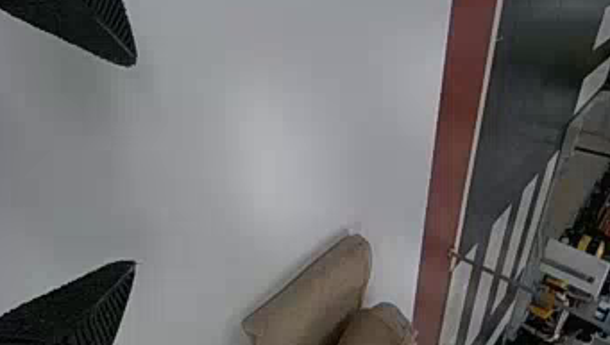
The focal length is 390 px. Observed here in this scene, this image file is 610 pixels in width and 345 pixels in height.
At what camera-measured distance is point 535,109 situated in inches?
160.26

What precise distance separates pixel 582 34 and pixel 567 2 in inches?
41.71

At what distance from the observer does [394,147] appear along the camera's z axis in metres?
0.489

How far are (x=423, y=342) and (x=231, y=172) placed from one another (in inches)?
157.23

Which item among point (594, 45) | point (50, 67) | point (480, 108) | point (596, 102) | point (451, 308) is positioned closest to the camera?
point (50, 67)

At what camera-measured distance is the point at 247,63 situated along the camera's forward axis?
0.287m

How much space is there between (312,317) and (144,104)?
0.289 m

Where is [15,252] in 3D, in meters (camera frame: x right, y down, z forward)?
(-0.164, 0.046, 0.212)

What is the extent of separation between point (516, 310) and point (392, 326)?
302.90 inches

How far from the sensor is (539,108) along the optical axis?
417.0cm

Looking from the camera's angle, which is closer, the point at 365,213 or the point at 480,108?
the point at 365,213

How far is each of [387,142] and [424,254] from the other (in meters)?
2.796

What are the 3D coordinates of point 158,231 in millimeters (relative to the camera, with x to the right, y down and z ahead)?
(-106, 43, 277)

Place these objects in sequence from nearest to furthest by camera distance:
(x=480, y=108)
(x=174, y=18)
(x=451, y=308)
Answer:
(x=174, y=18)
(x=480, y=108)
(x=451, y=308)

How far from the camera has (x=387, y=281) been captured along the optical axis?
60.5cm

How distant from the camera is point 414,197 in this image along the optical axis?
0.577 meters

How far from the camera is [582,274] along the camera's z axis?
20.970ft

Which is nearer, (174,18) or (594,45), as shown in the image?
(174,18)

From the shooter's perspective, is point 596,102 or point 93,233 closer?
point 93,233

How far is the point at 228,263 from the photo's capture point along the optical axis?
0.340 m

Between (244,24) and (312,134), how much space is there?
128 millimetres

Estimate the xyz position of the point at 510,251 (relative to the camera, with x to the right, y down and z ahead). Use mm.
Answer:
(2718, 1042, 5235)

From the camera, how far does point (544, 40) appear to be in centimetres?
358.9
